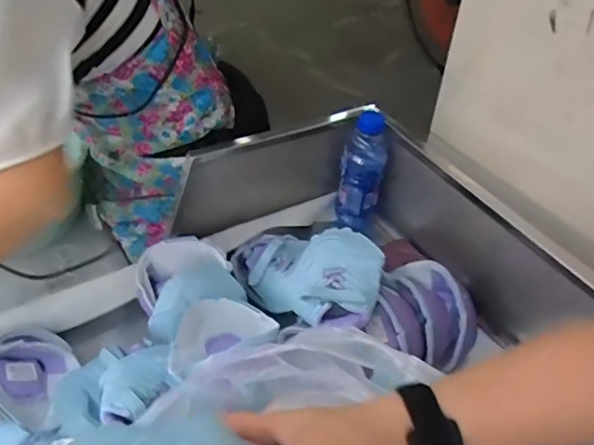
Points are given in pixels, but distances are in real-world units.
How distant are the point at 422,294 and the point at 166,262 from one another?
14.01 inches

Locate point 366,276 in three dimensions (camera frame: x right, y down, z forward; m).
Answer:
(0.086, 0.067, 0.640)

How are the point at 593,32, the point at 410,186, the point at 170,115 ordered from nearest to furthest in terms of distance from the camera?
the point at 593,32 → the point at 170,115 → the point at 410,186

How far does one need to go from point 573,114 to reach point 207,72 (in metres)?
0.513

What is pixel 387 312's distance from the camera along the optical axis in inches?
25.71

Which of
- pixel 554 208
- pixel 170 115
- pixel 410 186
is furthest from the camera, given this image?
pixel 410 186

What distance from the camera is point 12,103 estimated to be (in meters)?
0.493

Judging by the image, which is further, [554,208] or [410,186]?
[410,186]

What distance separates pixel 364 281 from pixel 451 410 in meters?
0.286

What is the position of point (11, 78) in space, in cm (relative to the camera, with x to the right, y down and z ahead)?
(-27.1, -13.7, 49.5)

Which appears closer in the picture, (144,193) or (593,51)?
(593,51)

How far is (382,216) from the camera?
934 mm

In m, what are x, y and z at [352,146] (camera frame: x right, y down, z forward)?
(0.088, -0.123, 0.835)

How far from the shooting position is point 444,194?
2.566 feet

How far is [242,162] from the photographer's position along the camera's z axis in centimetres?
80.4

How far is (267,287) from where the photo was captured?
28.43 inches

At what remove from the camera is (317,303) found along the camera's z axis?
2.091 ft

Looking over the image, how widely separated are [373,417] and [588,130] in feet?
1.500

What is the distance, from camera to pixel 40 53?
527mm

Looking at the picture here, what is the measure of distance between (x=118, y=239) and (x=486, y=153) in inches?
23.31

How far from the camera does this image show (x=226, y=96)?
0.863 metres

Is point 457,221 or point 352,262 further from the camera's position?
point 457,221

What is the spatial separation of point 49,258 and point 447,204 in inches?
25.00
